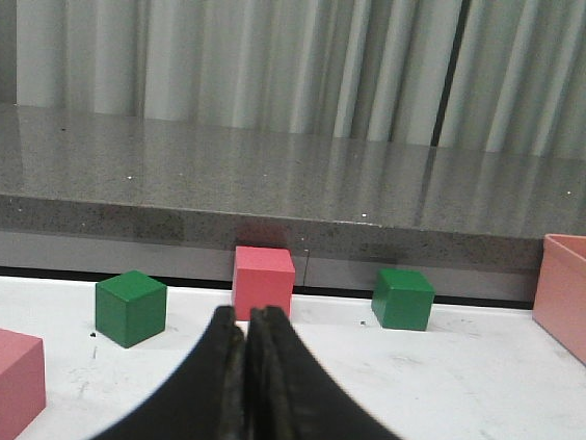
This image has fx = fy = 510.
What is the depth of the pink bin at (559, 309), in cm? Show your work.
Actual size ≈ 11.8 cm
Edge pixels: (559, 235), (559, 340)
Apparent size = 340 - 235 = 105 px
Distance = focal length * actual size / apparent size = 510 * 11.8 / 105 = 57.3 cm
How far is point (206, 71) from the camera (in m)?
1.156
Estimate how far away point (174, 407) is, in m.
0.075
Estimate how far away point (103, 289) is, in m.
0.468
